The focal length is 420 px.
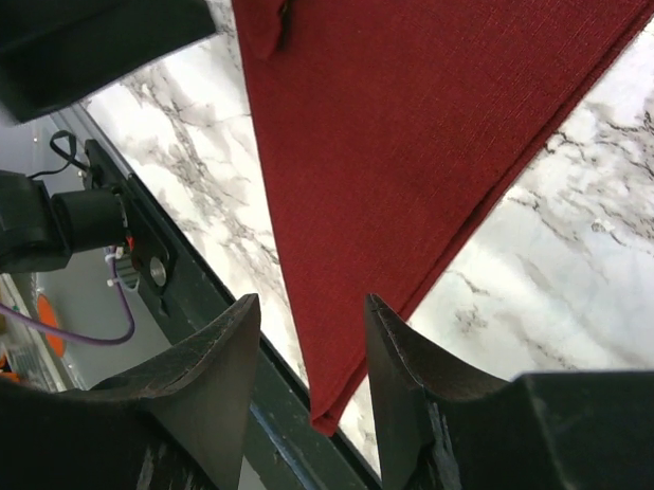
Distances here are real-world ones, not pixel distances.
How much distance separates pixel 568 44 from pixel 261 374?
0.308 m

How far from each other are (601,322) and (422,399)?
147 millimetres

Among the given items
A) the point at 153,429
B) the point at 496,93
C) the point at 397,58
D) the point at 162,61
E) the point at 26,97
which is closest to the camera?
the point at 153,429

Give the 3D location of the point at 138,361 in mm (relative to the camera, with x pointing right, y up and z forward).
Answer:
(-244, -150, 533)

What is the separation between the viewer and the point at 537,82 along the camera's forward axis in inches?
6.40

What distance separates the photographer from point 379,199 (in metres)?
0.227

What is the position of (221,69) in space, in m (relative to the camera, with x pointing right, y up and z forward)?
(-0.075, 0.125, 0.295)

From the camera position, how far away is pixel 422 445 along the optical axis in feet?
0.195

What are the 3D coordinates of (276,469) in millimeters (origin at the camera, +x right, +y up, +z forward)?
(-44, -198, 363)

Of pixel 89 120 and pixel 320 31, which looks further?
pixel 89 120

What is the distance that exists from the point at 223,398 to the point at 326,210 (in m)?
0.168

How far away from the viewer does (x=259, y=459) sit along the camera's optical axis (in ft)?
1.245

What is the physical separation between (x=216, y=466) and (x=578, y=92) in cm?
17.2

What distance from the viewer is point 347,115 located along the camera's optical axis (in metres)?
0.228

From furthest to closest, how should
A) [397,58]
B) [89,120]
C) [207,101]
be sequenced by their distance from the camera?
[89,120], [207,101], [397,58]

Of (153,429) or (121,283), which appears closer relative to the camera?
(153,429)

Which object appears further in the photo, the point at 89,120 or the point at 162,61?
the point at 89,120

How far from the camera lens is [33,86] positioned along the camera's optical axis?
0.148 metres

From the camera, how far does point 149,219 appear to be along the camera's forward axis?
16.45 inches

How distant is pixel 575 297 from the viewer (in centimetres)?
17.3

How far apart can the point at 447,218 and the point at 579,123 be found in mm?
67

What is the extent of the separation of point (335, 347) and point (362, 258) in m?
0.067

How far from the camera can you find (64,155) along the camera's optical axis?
1.774 ft
